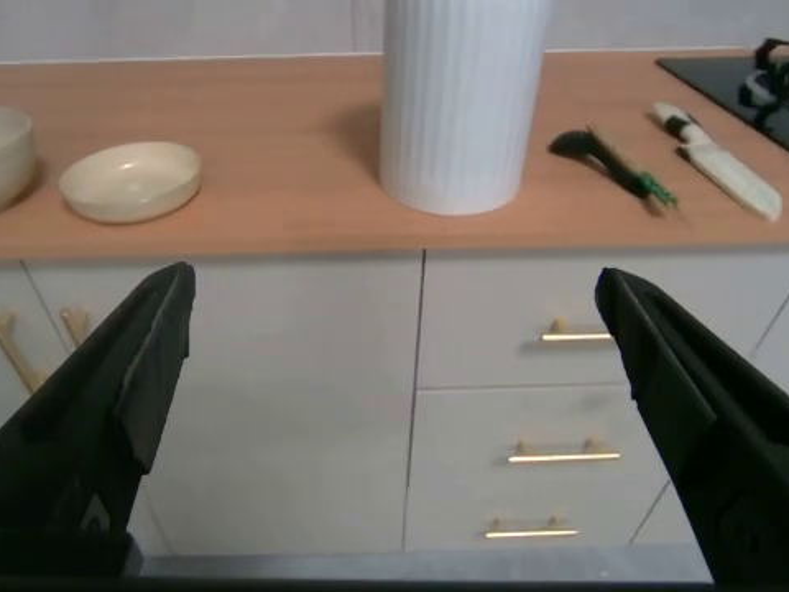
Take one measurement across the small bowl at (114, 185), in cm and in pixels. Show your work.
Real span: about 12.4 cm
Edges: (63, 194), (199, 172)
Span in pixels = sqrt((199 - 63)^2 + (194 - 172)^2) = 138 px
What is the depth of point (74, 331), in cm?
54.0
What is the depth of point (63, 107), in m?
0.720
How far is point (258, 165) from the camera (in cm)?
56.7
